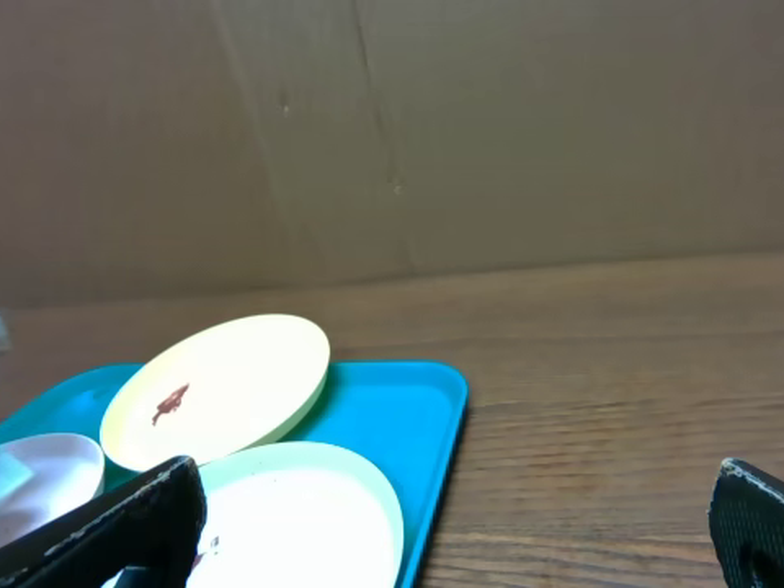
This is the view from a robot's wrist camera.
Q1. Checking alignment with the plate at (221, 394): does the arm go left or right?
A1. left

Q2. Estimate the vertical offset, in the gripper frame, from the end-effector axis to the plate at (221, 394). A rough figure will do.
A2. 0.20 m down

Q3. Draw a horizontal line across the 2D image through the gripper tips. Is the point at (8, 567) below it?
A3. yes

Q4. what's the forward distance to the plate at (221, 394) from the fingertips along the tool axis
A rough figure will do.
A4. 0.31 m

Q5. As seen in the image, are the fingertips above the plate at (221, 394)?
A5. no

